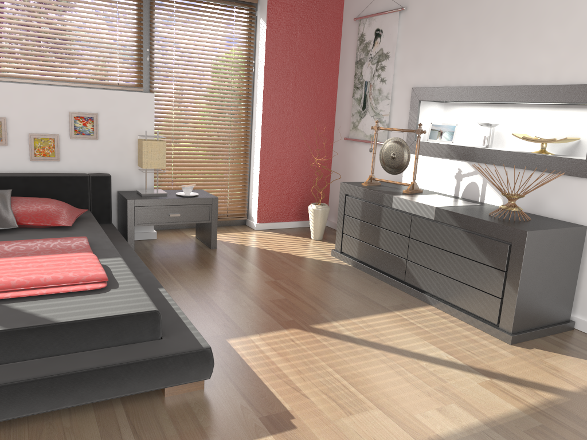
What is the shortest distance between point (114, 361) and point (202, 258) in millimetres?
2005

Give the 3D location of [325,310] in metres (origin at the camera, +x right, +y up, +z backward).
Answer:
(0.19, -0.53, -2.96)

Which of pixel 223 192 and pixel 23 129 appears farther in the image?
pixel 223 192

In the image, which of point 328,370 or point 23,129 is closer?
point 328,370

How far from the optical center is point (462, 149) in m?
3.60

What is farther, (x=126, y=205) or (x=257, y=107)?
(x=257, y=107)

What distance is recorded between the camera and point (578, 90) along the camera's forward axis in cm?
285

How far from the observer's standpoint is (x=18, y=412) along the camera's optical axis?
171 centimetres

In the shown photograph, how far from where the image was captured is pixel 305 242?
4502 millimetres

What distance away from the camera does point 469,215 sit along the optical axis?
2891 mm

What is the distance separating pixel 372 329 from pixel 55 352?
157 cm

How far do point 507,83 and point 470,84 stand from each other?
1.00 feet

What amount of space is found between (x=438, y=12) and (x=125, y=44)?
2.47m

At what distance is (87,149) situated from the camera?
392cm

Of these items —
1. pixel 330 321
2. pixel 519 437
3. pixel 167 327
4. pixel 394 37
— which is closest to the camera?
pixel 519 437

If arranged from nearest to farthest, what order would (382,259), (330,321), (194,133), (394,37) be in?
(330,321) < (382,259) < (394,37) < (194,133)

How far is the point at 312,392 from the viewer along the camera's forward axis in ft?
6.85

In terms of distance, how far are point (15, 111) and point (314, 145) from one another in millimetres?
2584

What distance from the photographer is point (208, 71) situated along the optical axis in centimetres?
450

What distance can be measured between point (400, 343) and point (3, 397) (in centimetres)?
176

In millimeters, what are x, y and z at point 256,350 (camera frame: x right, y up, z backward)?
(-176, -621, -2421)

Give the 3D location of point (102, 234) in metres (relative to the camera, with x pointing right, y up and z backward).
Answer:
(-1.18, -0.09, -3.15)

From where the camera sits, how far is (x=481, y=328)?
9.25ft
